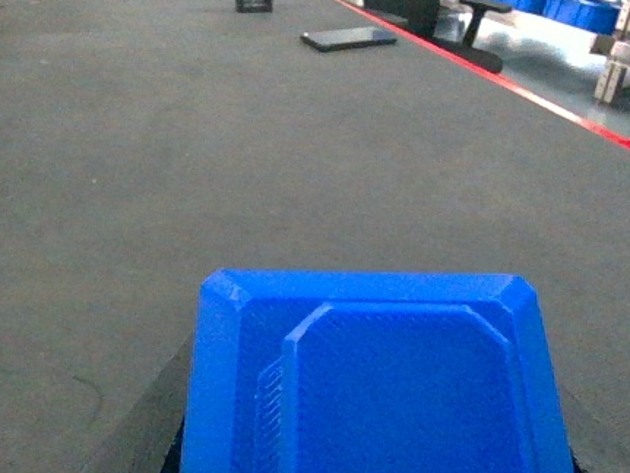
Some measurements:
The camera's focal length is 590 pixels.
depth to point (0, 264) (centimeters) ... 46
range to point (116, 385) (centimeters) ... 36
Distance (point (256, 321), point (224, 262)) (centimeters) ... 41
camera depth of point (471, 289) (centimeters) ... 7
